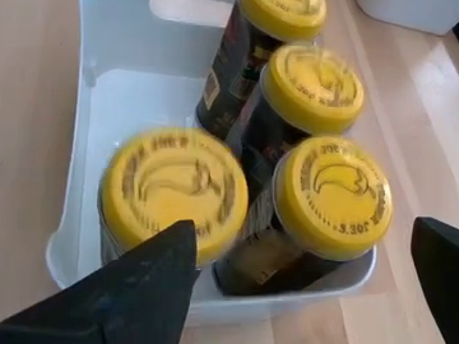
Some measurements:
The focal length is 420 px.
Operator: gripper to the white tray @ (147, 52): go left or go right?
Robot: Left
Operator: Homework: in the wrist camera image, how far above or below the gripper axis is the yellow lid @ (175, 177)?
Robot: Up: 0.2 in
Operator: What side-to-side motion aligns the claw with the yellow lid @ (175, 177)?
Robot: Left: 1.6 in
